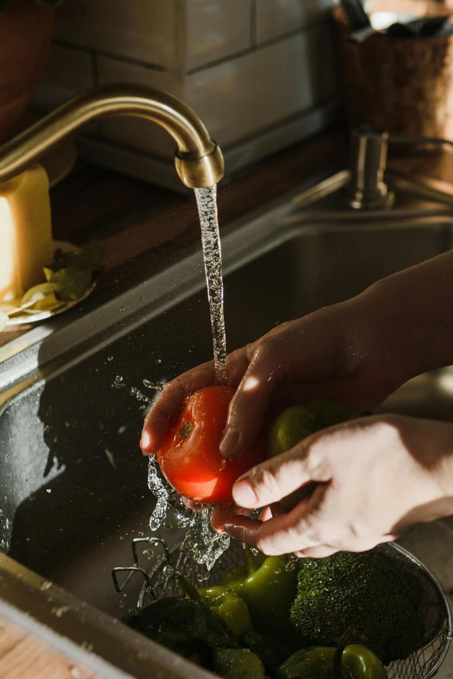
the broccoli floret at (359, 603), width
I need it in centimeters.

About 10.9 cm, judging by the image.

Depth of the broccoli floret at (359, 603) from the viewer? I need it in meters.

That's 0.968 m.

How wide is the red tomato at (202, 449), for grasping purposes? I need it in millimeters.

About 78 mm.

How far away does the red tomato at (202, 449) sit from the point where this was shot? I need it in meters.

The camera is 0.829 m from the red tomato at (202, 449).

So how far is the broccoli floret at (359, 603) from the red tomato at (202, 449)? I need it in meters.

Looks like 0.239 m.

